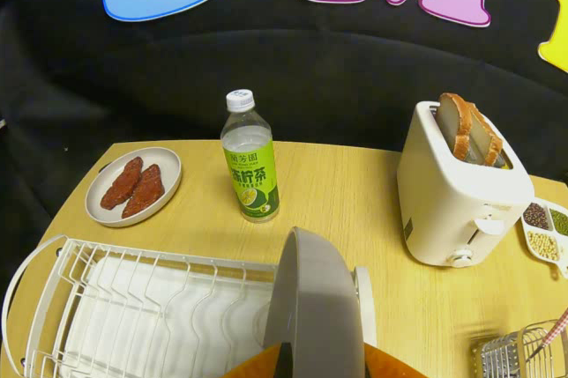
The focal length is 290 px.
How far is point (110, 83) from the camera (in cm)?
41.8
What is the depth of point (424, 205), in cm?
32.3
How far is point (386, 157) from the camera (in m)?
0.526
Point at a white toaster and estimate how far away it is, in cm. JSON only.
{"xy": [457, 194], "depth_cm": 26.6}
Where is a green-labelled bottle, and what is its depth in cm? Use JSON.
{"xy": [251, 159], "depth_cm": 31.5}
